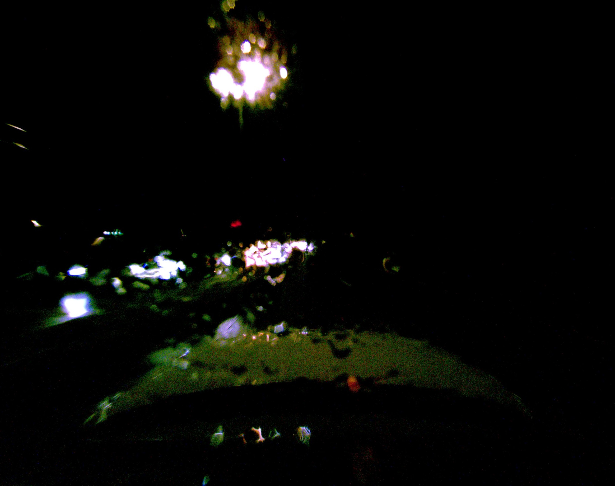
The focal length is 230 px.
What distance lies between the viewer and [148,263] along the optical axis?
8.96 m

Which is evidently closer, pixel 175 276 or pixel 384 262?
pixel 175 276

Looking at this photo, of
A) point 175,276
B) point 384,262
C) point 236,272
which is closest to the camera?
point 175,276

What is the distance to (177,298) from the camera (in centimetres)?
608

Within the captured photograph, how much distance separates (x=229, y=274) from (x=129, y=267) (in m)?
4.07

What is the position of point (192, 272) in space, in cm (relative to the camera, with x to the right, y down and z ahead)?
(-541, 138, 1038)

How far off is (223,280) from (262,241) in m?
2.32

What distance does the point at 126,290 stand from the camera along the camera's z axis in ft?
28.4

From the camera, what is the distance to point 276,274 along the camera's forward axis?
1207 cm

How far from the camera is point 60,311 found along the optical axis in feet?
18.7

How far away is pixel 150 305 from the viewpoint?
18.4 feet

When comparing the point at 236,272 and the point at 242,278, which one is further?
the point at 236,272

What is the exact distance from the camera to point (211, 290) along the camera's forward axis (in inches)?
288

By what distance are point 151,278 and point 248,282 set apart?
12.4 feet

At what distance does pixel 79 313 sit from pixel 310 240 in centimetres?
6206

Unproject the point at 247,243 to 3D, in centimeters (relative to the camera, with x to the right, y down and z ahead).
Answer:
(-290, 9, 1036)

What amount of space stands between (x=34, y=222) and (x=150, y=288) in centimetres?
2938

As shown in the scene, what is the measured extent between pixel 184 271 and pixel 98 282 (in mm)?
3597

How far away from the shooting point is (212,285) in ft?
27.1

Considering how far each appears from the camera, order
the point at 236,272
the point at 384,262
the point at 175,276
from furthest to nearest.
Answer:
the point at 384,262 > the point at 236,272 > the point at 175,276

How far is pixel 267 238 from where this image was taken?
10.6 m

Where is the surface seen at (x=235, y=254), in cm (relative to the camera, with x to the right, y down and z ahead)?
(-543, 94, 1632)
